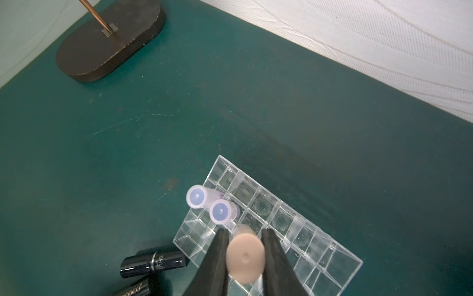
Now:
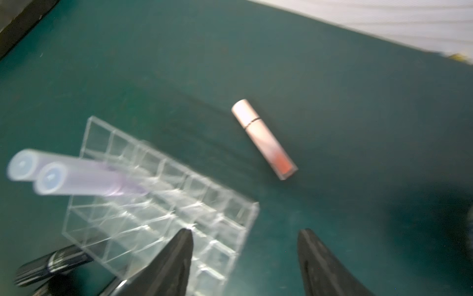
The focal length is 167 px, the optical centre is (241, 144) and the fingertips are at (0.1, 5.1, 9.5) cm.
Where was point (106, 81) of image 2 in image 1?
[196, 108]
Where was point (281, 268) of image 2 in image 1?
out of view
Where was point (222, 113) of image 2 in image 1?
[296, 154]
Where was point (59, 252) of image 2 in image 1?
[158, 253]
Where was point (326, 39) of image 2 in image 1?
[391, 103]
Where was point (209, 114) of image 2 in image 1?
[286, 153]
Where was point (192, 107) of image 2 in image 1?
[272, 145]
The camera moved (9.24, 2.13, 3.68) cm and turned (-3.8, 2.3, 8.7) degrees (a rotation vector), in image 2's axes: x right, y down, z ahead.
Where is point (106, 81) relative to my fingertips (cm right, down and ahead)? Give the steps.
Match in image 1: (196, 108)
Lens distortion: small
Without the rotation = (196, 108) rotated by (3.8, -2.3, -8.7) degrees = (182, 104)
Parallax in x = 182 - 106 = 76 px
Pixels from centre = 182 - 241 = -59 px
Depth = (focal length * move right - pixels from centre * move ahead) / parallax = (167 * 9.24 - (-59) * 3.68) / 76 = (1543.08 - (-217.12)) / 76 = 1760.2 / 76 = 23.2 cm
Right of the camera ≈ -18.9 cm
Down from the camera ≈ -8.2 cm
Offset = (right, down, depth) - fingertips = (-18.9, -8.2, 23.2) - (0.1, 5.1, 9.5) = (-19.0, -13.3, 13.7) cm
Between the fingers? no
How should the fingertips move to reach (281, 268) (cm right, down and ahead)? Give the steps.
Match in image 1: out of view, so can't triangulate
Depth ≈ 15.6 cm
Right of the camera ≈ 3.8 cm
Down from the camera ≈ 10.8 cm
Offset = (right, down, depth) - fingertips = (3.8, 10.8, 15.6) - (0.1, 5.1, 9.5) = (3.7, 5.7, 6.1) cm
Between the fingers? no
